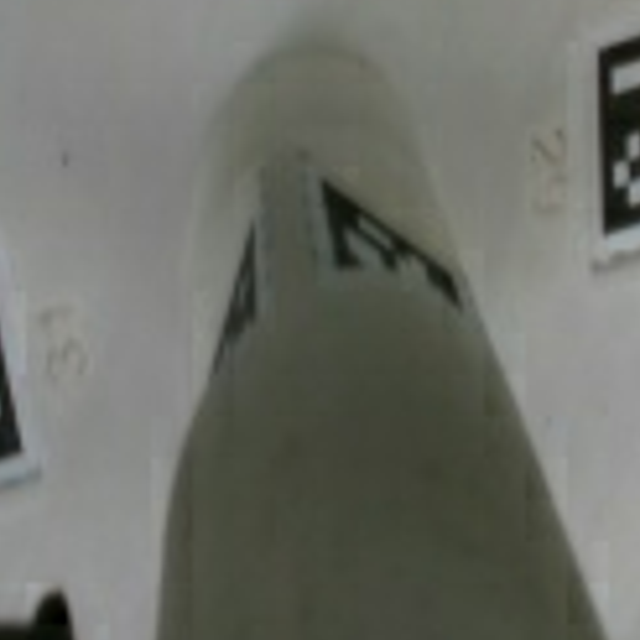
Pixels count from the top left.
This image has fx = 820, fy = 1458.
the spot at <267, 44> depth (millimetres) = 134
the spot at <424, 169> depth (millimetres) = 138
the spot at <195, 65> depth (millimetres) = 133
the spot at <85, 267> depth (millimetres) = 140
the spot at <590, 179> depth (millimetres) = 144
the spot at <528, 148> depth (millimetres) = 142
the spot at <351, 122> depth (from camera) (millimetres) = 125
